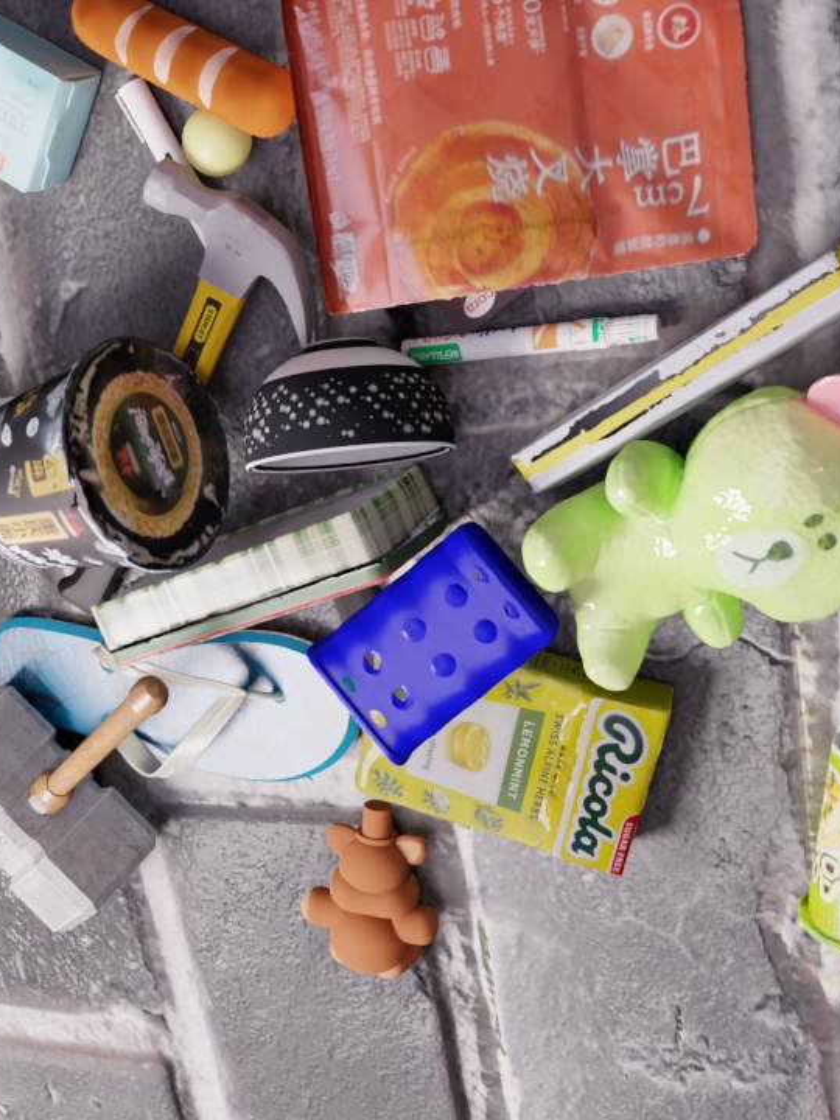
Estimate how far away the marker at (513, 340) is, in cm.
80.1
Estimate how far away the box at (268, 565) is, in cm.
87.2
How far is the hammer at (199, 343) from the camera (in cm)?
90.6
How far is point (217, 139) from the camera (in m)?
0.802
